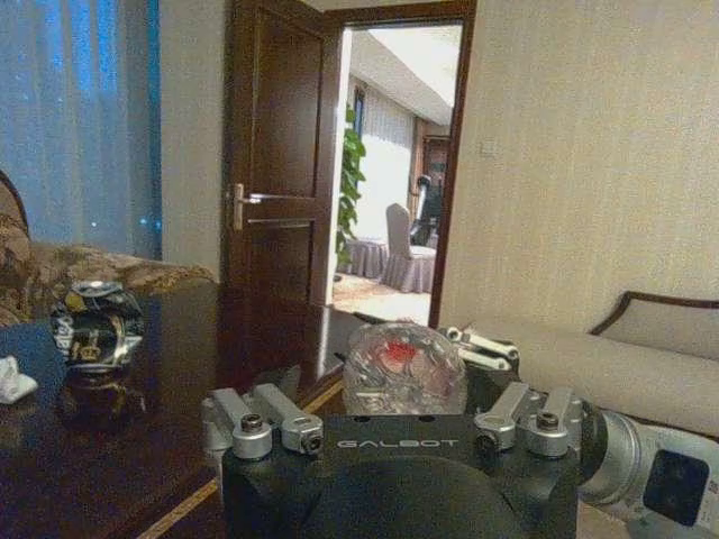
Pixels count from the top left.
How far do you reckon the spot at [567, 362] is from the spot at [618, 313] (m)? Answer: Around 0.56 m, point to point.
How far do you reckon the spot at [88, 71] is from the spot at [134, 266] (m)? Answer: Around 1.79 m, point to point.
How far do you reckon the spot at [234, 283] is from the spot at [224, 153] (m)? Answer: Around 0.69 m, point to point.
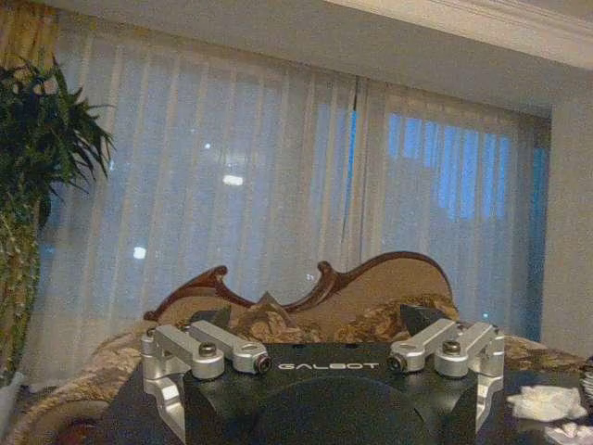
How far do you reckon the spot at [183, 280] is from the spot at [390, 285] (m)? Answer: Around 1.36 m, point to point.
How far do you reckon the spot at [359, 62] is from the spot at [218, 68] (m)? Answer: Around 0.99 m, point to point.
How far do you reckon the spot at [481, 256] is from the spot at [473, 232] (m)? Answer: Around 0.21 m, point to point.
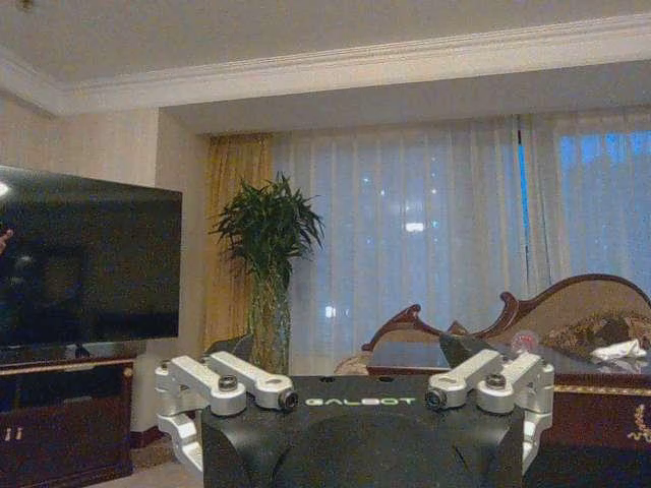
How far do you reckon the spot at [429, 36] is from the spot at [68, 310] (m)? Answer: Around 2.64 m, point to point.
How far do you reckon the spot at [122, 221] is from the spot at [373, 256] (m)? Answer: Around 1.88 m, point to point.
How far do you reckon the spot at [71, 61] is from the spot at [589, 194] (m)? Answer: Around 3.89 m, point to point.
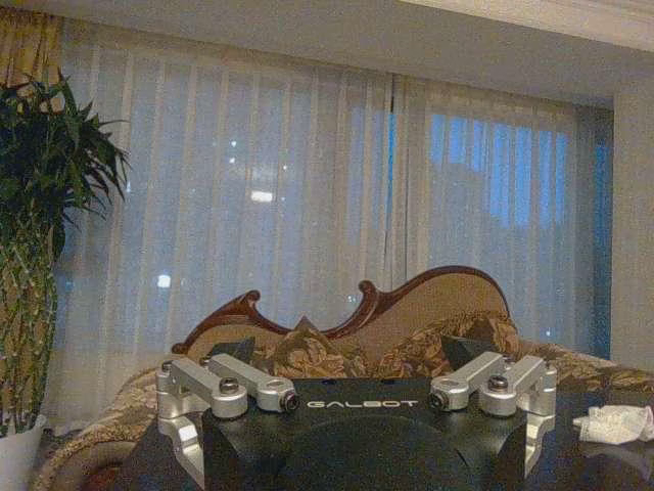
How far do you reckon the spot at [459, 210] is from the spot at [389, 363] (m)? Answer: Around 1.52 m, point to point.
How far do you reckon the spot at [400, 93] is from the spot at [49, 264] (m)? Answer: Around 2.35 m, point to point.
How far do you reckon the spot at [347, 231] is from the spot at [51, 203] (m)? Answer: Around 1.65 m, point to point.
